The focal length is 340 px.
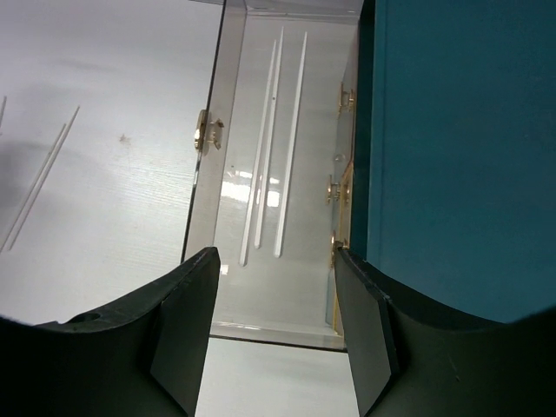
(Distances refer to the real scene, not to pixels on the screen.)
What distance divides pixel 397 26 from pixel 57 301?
51.1 centimetres

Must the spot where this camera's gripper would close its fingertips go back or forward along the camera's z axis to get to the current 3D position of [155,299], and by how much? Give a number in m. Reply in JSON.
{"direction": "back", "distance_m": 0.062}

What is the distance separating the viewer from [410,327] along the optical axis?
66 millimetres

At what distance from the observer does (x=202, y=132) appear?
285 millimetres

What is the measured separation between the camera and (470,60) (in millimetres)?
261

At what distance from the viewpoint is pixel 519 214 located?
0.763 feet

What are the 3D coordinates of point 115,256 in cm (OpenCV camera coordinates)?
(-21.8, 6.8, 46.8)

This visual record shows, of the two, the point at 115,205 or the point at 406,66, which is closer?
the point at 406,66

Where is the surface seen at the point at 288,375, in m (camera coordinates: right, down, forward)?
(0.018, 0.213, 0.429)

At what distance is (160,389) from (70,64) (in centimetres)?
60.9

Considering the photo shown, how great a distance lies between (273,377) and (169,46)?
510 mm

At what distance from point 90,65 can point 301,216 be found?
1.344ft

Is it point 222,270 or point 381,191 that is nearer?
point 381,191

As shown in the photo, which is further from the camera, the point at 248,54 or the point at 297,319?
the point at 248,54

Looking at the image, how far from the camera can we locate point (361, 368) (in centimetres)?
10.0

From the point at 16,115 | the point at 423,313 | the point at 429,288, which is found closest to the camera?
the point at 423,313

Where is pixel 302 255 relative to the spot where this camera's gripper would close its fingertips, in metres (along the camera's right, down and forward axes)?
(0.037, 0.045, 0.312)

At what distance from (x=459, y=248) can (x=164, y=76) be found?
47.8cm

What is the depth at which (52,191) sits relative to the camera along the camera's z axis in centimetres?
49.1

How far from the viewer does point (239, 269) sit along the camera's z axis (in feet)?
1.508

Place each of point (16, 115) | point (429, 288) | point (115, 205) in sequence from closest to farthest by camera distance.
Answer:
point (429, 288), point (115, 205), point (16, 115)

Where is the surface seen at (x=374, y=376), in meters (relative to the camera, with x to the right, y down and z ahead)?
(0.025, 0.043, 0.086)

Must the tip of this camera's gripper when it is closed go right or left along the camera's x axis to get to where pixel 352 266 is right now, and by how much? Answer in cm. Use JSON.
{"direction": "right", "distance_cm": 2.6}

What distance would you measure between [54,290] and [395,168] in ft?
1.522

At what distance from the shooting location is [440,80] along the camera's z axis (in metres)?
0.258

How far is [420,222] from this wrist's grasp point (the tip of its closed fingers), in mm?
130

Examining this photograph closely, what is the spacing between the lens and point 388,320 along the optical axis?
0.077 meters
